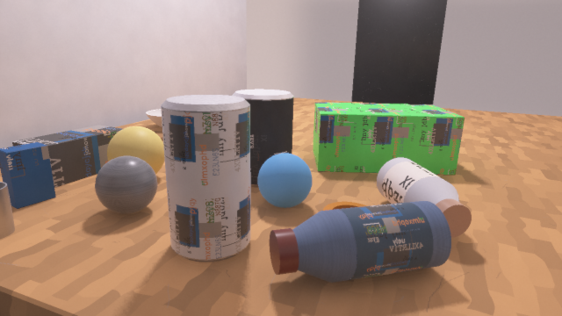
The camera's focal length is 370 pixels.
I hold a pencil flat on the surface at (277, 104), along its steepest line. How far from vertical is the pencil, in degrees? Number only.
0

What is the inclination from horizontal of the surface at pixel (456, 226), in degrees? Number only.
90

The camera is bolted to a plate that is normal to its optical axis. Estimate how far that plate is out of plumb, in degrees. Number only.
16

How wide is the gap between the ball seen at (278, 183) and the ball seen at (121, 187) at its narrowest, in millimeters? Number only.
101

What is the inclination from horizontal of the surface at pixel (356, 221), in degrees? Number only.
25

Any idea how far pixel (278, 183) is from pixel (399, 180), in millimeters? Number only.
118

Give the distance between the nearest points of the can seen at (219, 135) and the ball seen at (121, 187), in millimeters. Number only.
50

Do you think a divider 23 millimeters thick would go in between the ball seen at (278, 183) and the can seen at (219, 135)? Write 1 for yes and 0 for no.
1

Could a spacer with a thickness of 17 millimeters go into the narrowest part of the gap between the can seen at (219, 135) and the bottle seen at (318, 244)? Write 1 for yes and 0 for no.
1

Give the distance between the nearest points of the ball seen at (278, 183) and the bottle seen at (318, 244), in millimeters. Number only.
76

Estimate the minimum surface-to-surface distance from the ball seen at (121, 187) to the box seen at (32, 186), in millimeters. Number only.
69

